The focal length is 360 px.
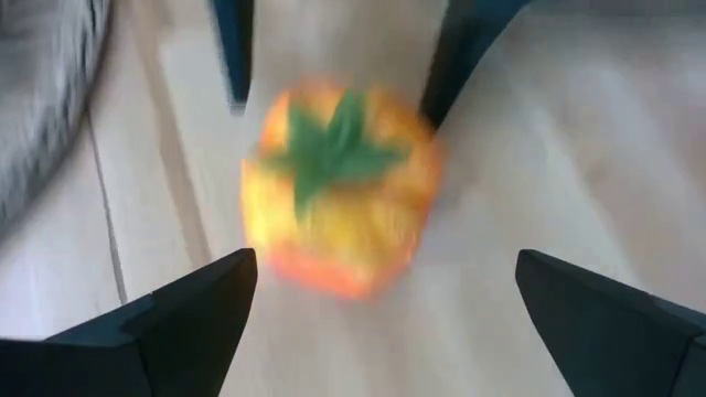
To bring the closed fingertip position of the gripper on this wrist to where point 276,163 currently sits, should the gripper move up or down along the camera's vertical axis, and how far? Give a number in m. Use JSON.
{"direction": "up", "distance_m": 0.032}

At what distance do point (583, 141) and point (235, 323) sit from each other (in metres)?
0.18

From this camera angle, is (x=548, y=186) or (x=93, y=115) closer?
(x=548, y=186)

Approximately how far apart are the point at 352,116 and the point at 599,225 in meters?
0.13

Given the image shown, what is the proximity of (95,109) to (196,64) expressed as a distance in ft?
0.20

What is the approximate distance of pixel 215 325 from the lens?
0.08 meters

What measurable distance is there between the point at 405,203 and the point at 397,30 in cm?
12.1

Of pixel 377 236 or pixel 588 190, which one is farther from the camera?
pixel 588 190

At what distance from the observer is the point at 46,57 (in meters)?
0.20

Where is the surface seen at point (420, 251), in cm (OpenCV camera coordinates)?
(3.0, 2.3, 16.7)

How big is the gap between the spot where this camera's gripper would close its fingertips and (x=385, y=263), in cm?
0.7

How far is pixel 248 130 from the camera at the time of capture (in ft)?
0.61

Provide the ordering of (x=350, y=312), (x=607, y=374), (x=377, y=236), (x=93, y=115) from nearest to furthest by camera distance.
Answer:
1. (x=607, y=374)
2. (x=377, y=236)
3. (x=350, y=312)
4. (x=93, y=115)

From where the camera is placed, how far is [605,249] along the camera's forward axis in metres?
0.16

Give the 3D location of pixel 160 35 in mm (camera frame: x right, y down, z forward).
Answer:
(-112, -96, 203)

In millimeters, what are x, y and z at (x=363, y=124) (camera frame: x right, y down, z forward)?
(2, -26, 119)

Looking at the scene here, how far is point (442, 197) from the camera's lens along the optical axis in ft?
0.56

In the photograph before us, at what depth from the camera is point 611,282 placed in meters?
0.08

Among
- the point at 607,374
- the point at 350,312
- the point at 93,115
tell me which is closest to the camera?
the point at 607,374

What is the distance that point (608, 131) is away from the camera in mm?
175

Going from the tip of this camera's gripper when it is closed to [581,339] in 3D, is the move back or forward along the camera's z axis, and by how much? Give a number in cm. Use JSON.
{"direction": "back", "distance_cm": 3.0}

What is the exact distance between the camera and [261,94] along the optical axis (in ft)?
0.62

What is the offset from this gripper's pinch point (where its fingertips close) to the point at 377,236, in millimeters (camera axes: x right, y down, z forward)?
(-3, -8, 7)

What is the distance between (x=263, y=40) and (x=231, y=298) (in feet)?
0.52

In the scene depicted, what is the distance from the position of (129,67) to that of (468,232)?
0.20 m

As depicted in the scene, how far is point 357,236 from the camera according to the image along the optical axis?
115 mm

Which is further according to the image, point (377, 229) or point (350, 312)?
point (350, 312)
